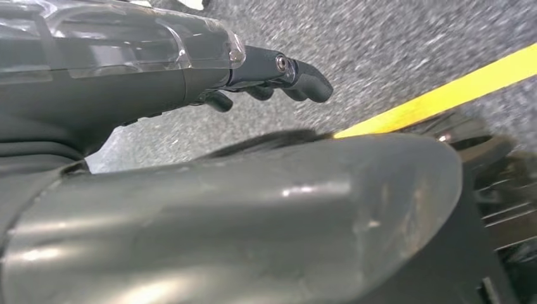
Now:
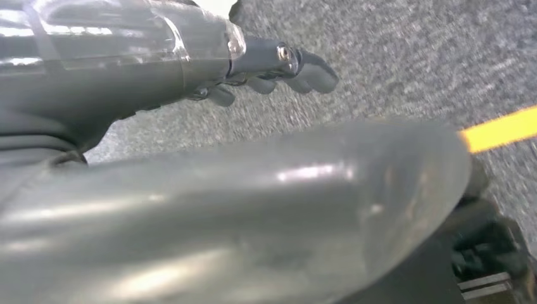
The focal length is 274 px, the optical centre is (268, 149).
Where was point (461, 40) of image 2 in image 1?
out of view
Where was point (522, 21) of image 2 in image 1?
out of view
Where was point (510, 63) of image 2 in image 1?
out of view
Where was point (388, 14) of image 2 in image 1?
out of view
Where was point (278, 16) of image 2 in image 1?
out of view
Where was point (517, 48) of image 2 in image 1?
out of view
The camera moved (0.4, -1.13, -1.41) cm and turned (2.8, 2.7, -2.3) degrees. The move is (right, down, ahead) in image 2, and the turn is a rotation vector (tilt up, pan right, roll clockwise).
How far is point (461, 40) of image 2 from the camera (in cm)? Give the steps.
In image 1: out of view, so can't triangulate
Depth ≈ 44.4 cm
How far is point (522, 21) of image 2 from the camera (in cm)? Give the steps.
In image 1: out of view, so can't triangulate
Depth ≈ 40.5 cm
